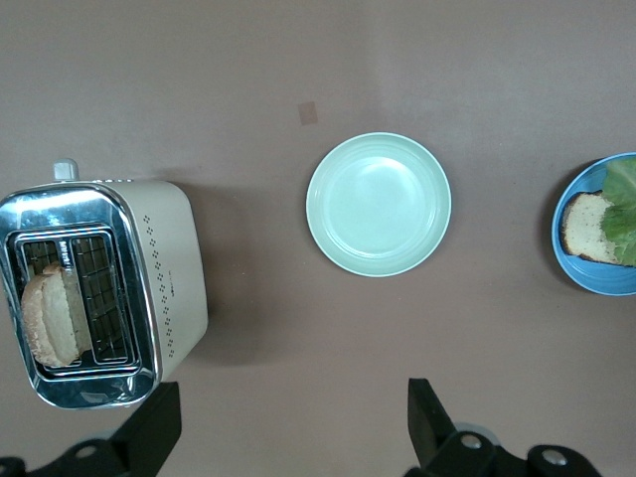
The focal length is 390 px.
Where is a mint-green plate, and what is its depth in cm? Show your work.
Position in the image: (379, 194)
Endpoints: (327, 256), (430, 153)
Size in pixels = sqrt((430 - 327)**2 + (256 - 153)**2) = 146 px
Actual size ~ 19.9 cm
Distance = focal length * actual size / size in pixels = 390 * 19.9 / 146 = 53.2 cm
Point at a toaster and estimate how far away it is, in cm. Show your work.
Position in the image: (120, 233)
Endpoints: (87, 181), (124, 405)
Size in pixels = sqrt((124 - 87)**2 + (405 - 181)**2) = 227 px
Actual size ~ 24.7 cm
Distance = focal length * actual size / size in pixels = 390 * 24.7 / 227 = 42.4 cm
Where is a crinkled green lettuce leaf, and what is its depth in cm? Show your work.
Position in the image: (619, 186)
Endpoints: (618, 160), (618, 260)
Size in pixels = 260 - 160 = 100 px
Actual size ~ 13.8 cm
Distance = focal length * actual size / size in pixels = 390 * 13.8 / 100 = 53.8 cm
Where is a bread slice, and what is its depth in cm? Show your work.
Position in the image: (583, 238)
Endpoints: (586, 192), (590, 260)
Size in pixels = sqrt((590 - 586)**2 + (260 - 192)**2) = 68 px
Actual size ~ 9.5 cm
Distance = focal length * actual size / size in pixels = 390 * 9.5 / 68 = 54.5 cm
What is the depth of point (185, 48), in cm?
52.6
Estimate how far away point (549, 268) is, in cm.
56.0
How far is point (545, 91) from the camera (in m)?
0.520
